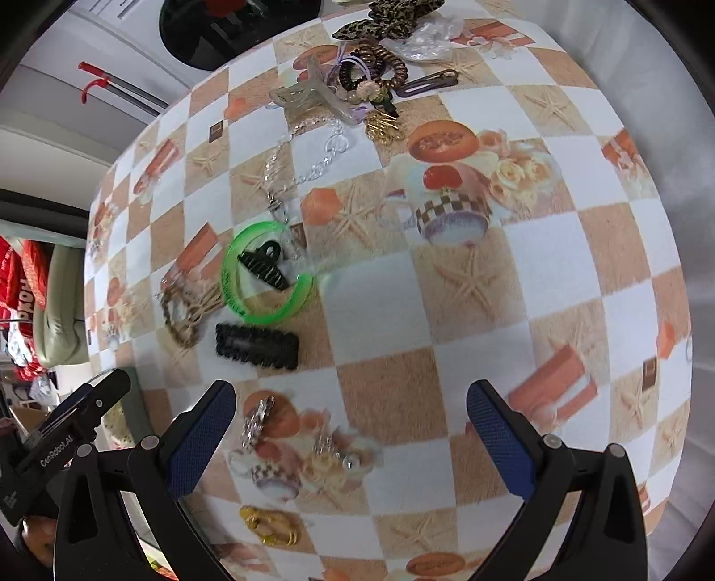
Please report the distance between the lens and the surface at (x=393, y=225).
Approximately 17.7 cm.
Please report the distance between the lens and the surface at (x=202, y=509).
Approximately 22.5 cm.
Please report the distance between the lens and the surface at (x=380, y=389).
Approximately 17.6 cm.
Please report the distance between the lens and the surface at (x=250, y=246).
Approximately 20.8 cm.
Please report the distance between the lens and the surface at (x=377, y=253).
Approximately 18.0 cm.
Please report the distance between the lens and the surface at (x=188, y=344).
Approximately 22.6 cm.
